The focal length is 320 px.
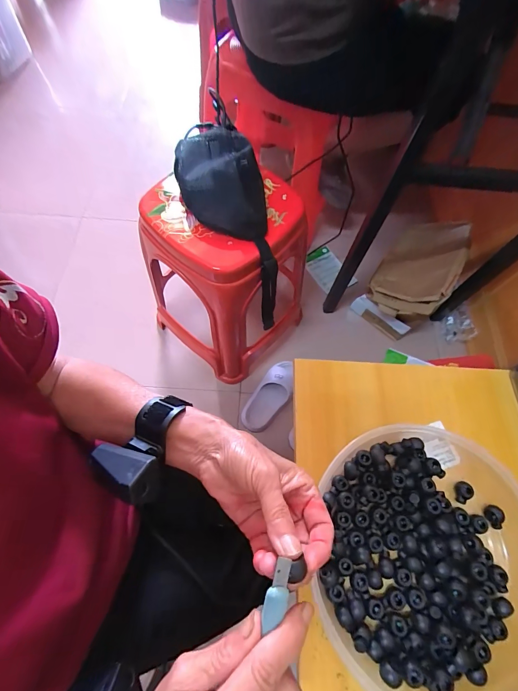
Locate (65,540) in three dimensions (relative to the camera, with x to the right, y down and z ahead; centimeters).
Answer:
(-16.8, 16.9, 27.5)

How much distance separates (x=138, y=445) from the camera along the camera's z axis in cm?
27.2

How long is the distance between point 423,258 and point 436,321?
22.3 cm

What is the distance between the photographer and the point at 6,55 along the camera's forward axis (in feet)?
3.670

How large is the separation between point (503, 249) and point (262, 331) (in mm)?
599

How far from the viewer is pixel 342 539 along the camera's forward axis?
0.308 metres

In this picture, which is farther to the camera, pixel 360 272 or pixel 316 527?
pixel 360 272

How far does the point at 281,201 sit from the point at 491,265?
569 millimetres

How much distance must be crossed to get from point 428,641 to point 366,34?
3.070ft

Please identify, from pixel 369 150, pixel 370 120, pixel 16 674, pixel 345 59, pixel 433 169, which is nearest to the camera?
pixel 16 674

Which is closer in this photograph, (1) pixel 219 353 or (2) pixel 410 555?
(2) pixel 410 555

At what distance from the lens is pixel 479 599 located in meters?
0.287

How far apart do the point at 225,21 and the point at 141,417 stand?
1.211 m

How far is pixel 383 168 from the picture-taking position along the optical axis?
912mm

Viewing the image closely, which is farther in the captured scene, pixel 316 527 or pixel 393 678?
pixel 393 678

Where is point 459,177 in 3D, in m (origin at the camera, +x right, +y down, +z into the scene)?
(0.361, -0.301, 0.567)

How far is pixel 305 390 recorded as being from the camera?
0.394 m

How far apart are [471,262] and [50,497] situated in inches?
45.85

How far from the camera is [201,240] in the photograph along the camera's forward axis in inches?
21.83

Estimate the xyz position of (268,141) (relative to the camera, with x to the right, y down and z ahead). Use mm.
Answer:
(39, -820, 1266)

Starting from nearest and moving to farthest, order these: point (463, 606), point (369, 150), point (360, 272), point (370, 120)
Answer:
point (463, 606) → point (370, 120) → point (369, 150) → point (360, 272)

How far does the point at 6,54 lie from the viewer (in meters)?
1.120

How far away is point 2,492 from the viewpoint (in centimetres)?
21.7
